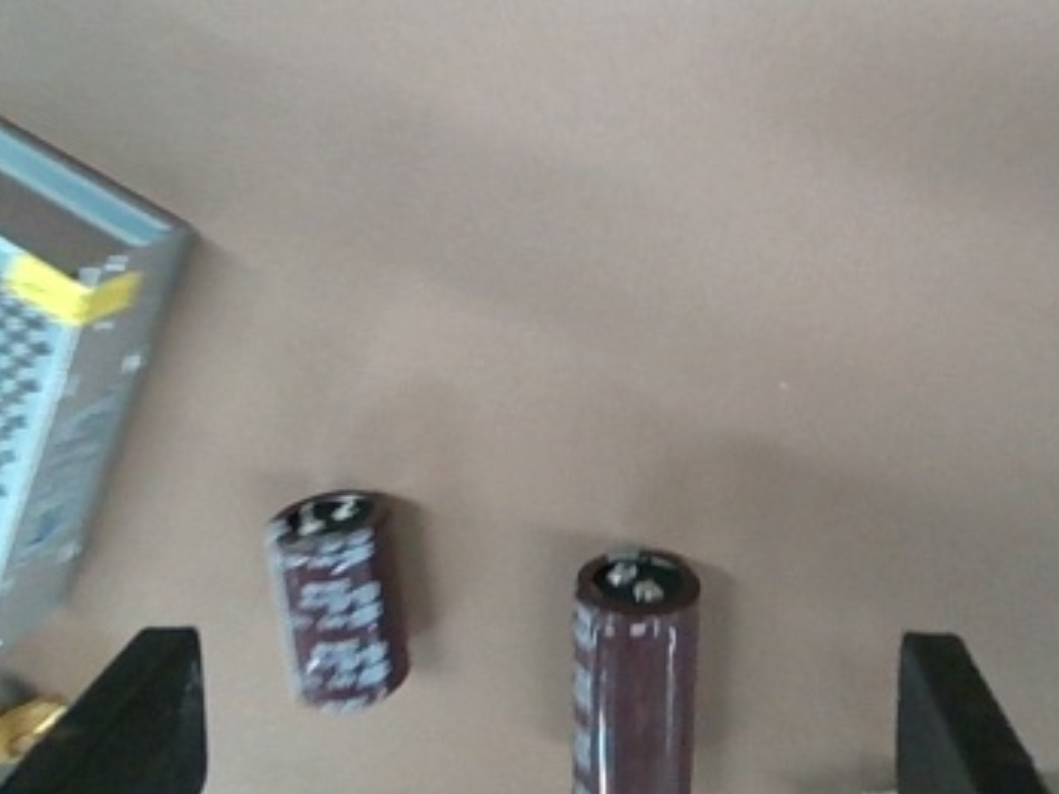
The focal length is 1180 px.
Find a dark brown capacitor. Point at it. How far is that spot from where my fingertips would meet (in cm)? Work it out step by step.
Where the fingertips would meet: pixel (550, 695), depth ~ 16.4 cm
Dark brown capacitor: pixel (631, 594), depth ~ 27.5 cm
Ahead = object depth - fingertip depth = 27.5 - 16.4 = 11.1 cm
Right of the fingertips ~ 1.2 cm
Down from the fingertips ~ 1.8 cm
Distance = sqrt(ahead**2 + right**2 + down**2) = sqrt(11.1**2 + 1.2**2 + 1.8**2) = 11.3 cm
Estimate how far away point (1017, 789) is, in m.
0.12
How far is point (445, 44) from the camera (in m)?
0.27
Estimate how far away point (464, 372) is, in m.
0.29
